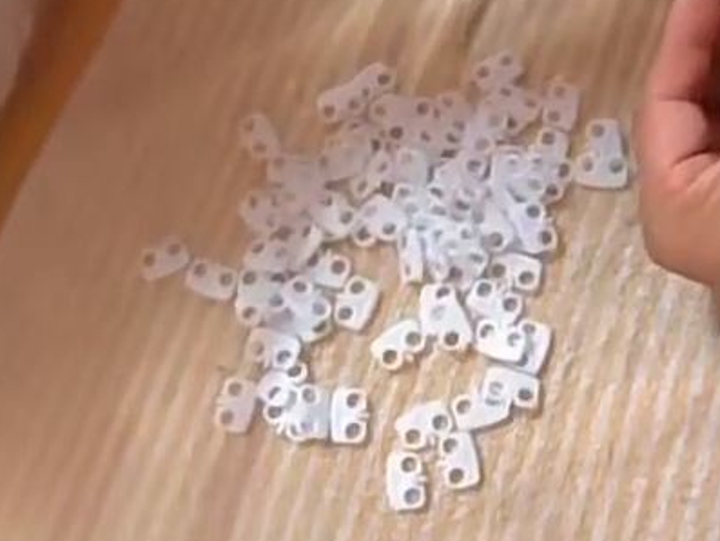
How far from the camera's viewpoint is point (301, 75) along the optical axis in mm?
380

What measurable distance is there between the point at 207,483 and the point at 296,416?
0.04 metres

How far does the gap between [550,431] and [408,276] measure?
72 millimetres

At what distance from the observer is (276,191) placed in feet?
1.20

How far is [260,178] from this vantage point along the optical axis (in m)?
0.37

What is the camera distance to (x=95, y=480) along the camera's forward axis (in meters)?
0.35

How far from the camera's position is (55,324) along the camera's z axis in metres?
0.37

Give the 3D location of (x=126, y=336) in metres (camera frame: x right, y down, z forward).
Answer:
(-0.083, 0.023, 0.364)

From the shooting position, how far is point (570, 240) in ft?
1.16

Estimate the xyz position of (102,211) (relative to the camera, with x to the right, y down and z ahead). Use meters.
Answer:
(-0.094, -0.022, 0.376)

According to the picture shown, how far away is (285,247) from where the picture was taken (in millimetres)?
360

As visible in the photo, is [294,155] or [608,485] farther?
[294,155]

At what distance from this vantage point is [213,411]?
1.147 feet

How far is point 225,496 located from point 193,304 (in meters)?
0.07

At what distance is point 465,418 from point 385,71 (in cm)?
13.3

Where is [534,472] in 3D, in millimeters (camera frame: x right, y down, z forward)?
(57, 67, 332)

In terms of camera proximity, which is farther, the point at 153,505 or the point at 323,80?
the point at 323,80

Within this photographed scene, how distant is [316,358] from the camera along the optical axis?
1.147ft

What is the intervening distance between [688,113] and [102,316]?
0.21m

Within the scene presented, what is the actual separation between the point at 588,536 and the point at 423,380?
0.07 m

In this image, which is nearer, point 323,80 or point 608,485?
point 608,485
